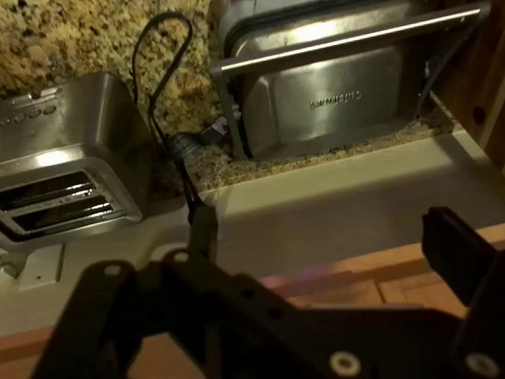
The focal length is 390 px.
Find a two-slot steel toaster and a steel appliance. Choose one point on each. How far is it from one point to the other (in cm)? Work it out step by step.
Two-slot steel toaster: at (42, 131), depth: about 55.1 cm
Steel appliance: at (321, 121), depth: about 59.5 cm
Offset across the image: about 40.7 cm
Depth offset = 59.5 - 55.1 = 4.4 cm
Total distance = sqrt(offset across the image^2 + depth offset^2) = sqrt(40.7^2 + 4.4^2) = 40.9 cm
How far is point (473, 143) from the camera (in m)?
0.703
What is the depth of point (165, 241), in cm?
68.3
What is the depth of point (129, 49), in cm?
61.9
